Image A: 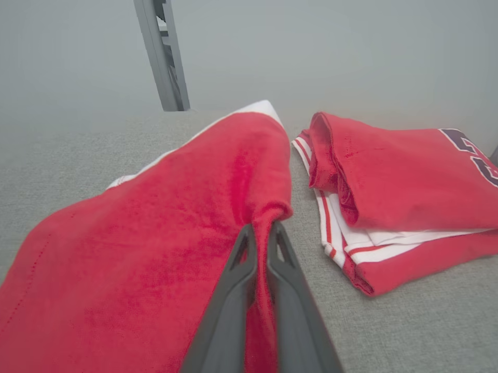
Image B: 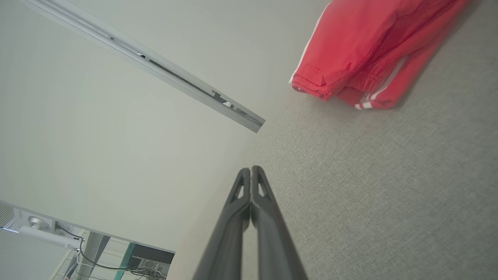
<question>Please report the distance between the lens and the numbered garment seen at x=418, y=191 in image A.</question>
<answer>19.4 centimeters.</answer>
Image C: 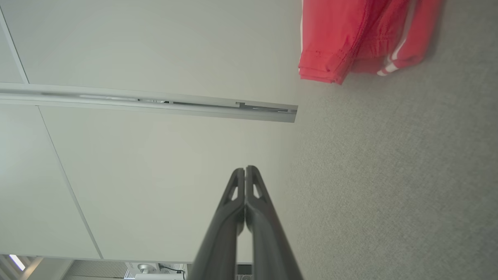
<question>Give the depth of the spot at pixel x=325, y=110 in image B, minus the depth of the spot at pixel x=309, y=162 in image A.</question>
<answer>4.7 centimeters.</answer>
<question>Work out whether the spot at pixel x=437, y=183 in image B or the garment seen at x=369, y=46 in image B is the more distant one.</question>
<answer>The garment seen at x=369, y=46 in image B.</answer>
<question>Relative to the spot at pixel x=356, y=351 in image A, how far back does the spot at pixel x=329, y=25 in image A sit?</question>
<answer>40.1 centimeters.</answer>
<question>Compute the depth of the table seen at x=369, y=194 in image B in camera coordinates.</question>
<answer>17.4 centimeters.</answer>
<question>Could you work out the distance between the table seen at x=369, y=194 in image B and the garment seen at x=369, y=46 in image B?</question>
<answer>14.1 centimeters.</answer>
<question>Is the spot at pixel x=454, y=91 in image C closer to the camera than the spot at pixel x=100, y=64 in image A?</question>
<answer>Yes.</answer>
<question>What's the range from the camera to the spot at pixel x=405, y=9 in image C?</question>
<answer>16.5 centimeters.</answer>
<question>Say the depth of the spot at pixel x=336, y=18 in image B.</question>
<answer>25.6 centimeters.</answer>
